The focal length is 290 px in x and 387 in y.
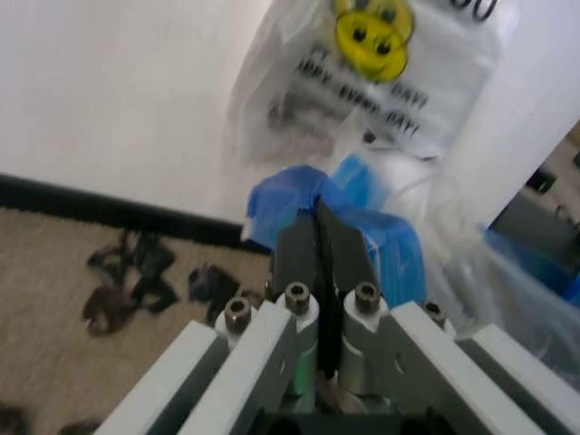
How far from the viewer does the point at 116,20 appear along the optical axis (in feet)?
1.17

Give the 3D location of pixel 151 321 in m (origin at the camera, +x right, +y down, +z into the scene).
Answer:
(-0.211, 0.120, 0.452)

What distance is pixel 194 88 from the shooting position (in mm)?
413

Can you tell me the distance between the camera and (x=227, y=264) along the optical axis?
0.56m

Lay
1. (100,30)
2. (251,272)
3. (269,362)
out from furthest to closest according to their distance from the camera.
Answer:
(251,272)
(100,30)
(269,362)

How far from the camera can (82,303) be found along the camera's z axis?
42.8cm

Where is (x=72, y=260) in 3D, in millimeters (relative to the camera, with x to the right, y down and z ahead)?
(-337, 51, 457)

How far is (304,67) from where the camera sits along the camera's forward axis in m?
0.40

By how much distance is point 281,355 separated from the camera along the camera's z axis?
73 millimetres

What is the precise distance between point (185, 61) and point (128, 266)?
26.8 cm

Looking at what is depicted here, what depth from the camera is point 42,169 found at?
17.36 inches

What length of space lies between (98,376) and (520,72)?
0.73 m

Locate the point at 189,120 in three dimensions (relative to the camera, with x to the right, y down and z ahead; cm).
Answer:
(-14.7, -10.8, 43.8)

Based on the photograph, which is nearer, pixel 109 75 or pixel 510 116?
pixel 109 75

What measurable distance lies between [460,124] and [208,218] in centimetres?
42.6

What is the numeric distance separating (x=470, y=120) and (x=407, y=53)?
21.9cm

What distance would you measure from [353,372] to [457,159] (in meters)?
0.58

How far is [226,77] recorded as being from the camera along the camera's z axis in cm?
41.2

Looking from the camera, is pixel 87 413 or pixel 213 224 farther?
pixel 213 224

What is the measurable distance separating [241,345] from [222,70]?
1.272 ft

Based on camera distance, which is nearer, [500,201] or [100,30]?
[100,30]

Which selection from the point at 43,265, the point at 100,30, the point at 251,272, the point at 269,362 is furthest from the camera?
the point at 251,272

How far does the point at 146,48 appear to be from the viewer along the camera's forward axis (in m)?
0.38
